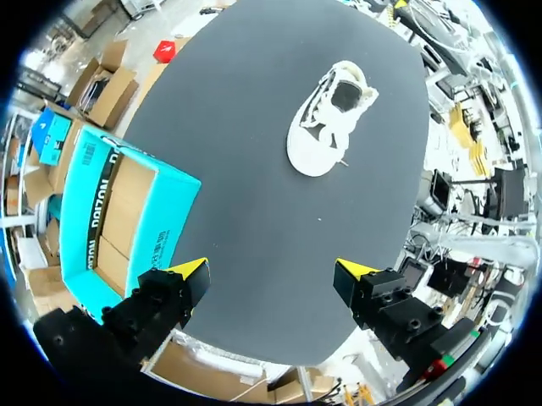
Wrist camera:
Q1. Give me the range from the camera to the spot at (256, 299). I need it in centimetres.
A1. Estimated at 31 cm.

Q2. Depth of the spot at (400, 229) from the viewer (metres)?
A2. Depth: 0.33 m.

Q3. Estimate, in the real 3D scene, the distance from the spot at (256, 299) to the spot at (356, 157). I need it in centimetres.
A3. They're about 34 cm apart.

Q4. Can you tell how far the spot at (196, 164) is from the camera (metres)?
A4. The camera is 0.30 m from the spot at (196, 164).

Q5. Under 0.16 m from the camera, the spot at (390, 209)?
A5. no

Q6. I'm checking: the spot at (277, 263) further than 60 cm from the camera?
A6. no

